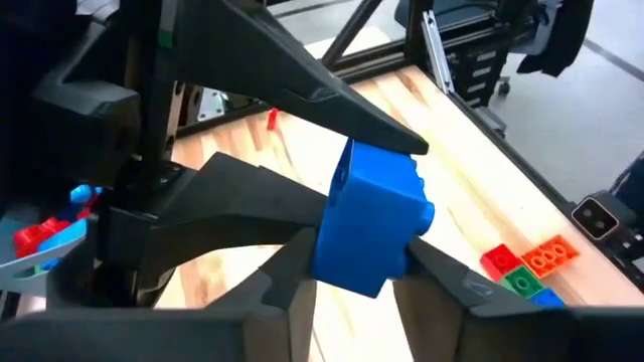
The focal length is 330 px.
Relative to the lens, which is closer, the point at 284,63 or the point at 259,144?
the point at 284,63

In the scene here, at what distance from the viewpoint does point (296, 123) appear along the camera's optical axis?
0.603 metres

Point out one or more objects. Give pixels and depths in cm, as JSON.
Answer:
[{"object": "block", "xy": [373, 218], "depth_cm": 7.6}]

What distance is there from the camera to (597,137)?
1608mm

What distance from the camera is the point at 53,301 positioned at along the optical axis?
0.099m

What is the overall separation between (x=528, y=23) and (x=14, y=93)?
0.884 meters

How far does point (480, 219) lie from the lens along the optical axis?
1.466 feet

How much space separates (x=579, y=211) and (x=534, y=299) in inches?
5.56

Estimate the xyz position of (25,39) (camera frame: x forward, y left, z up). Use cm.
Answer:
(7.1, 6.6, 3.2)

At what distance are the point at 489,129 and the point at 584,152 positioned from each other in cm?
139.8

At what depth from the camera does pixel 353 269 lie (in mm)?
84

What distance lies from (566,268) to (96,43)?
492 mm

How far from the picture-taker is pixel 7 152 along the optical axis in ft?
0.257

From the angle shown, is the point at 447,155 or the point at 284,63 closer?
the point at 284,63

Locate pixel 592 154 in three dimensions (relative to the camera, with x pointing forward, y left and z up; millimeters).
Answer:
(1542, -1280, 143)

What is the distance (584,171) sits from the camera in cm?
148.7

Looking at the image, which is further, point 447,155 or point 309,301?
point 447,155

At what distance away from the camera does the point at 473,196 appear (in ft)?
1.545
